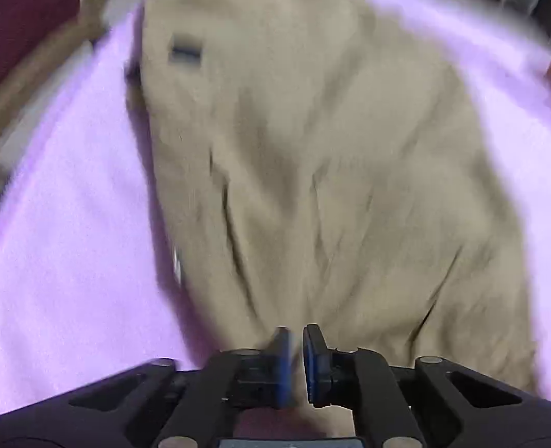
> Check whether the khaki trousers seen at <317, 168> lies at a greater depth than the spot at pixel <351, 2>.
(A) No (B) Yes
A
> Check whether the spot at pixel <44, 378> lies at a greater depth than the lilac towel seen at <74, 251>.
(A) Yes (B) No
B
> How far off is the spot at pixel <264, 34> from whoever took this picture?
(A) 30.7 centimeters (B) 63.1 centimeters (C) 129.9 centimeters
A
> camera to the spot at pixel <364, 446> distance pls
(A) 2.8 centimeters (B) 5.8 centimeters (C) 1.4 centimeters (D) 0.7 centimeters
B
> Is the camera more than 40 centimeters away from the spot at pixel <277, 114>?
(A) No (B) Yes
A
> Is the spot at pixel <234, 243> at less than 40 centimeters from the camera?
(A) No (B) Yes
B
